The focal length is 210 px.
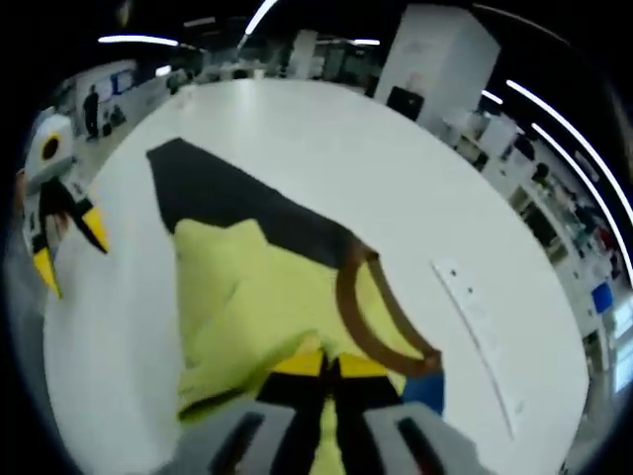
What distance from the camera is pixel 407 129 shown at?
672mm

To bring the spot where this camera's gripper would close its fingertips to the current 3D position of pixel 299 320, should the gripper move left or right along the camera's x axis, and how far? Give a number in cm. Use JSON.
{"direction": "left", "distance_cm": 3.3}

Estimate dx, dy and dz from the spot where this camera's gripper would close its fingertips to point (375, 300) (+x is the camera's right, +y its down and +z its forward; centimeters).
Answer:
(3.5, -1.4, 5.9)

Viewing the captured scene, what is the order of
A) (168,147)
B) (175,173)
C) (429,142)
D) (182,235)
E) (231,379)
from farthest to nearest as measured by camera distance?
(429,142) > (168,147) > (175,173) > (182,235) > (231,379)

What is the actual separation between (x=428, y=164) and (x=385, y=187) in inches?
9.89

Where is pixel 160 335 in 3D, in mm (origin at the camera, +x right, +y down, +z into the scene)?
(-140, 68, 125)

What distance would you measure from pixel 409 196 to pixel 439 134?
261.1cm

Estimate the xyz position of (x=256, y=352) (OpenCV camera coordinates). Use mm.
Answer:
(-45, 63, 119)

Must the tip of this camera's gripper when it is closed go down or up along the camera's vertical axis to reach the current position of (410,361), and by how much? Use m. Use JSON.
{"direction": "down", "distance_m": 0.038}

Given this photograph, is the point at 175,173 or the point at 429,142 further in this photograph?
the point at 429,142

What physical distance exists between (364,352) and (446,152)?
30.87 inches

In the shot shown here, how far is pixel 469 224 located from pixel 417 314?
26.0cm

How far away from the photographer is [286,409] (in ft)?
0.188

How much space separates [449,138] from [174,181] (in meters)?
3.004

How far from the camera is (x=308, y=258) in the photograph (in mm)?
200

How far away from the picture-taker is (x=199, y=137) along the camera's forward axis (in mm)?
333

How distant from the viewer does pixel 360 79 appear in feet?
11.197

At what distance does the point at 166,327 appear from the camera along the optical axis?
13.2 cm

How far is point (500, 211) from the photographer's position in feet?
1.462

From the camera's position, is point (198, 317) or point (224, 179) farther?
point (224, 179)

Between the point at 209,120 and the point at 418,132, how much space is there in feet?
2.559

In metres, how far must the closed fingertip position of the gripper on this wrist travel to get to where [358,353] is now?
0.039

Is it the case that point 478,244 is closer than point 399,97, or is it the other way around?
point 478,244

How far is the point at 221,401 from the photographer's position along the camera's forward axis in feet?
0.318

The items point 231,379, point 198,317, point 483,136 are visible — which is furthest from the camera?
point 483,136

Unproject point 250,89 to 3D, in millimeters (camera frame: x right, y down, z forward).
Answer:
(-361, -803, 716)

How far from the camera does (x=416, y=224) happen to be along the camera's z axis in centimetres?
28.2
